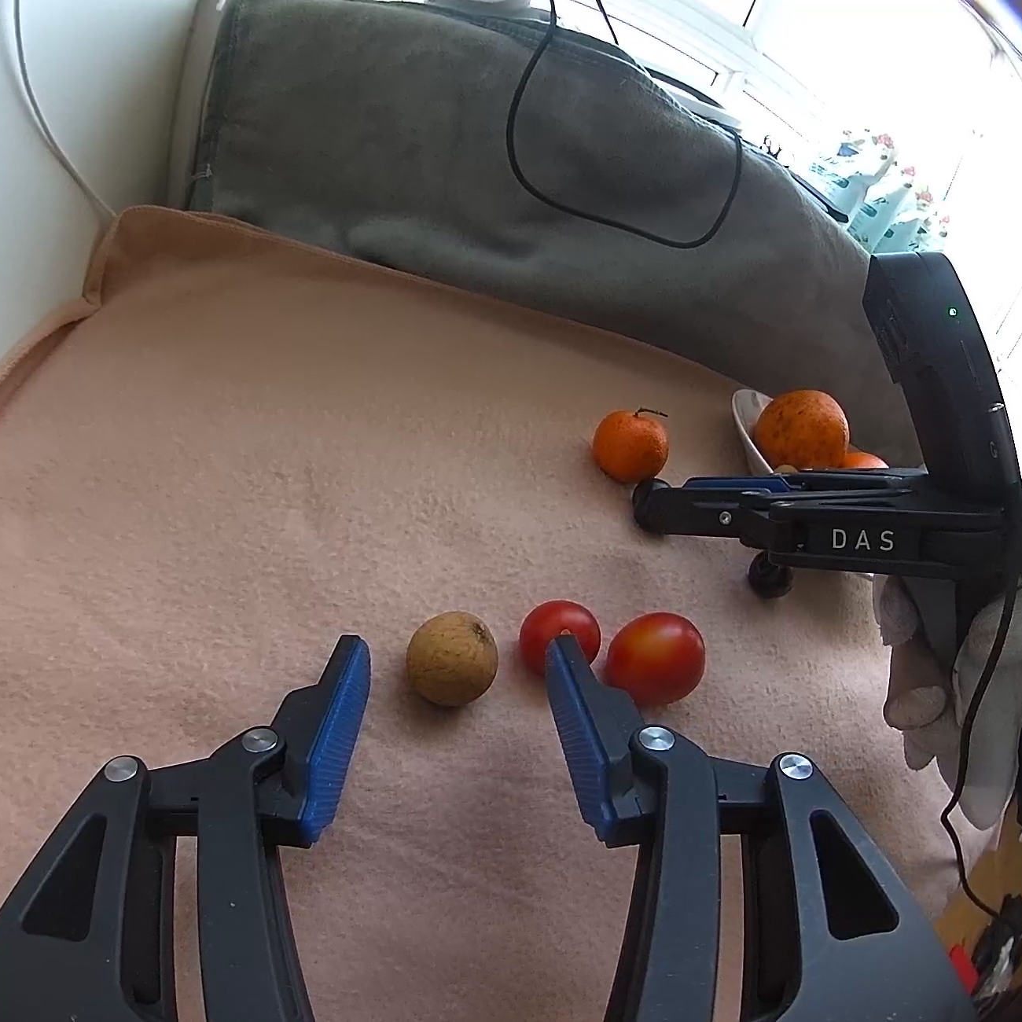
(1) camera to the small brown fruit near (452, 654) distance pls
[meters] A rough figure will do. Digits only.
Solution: 0.12
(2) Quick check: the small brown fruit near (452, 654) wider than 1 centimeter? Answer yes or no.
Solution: yes
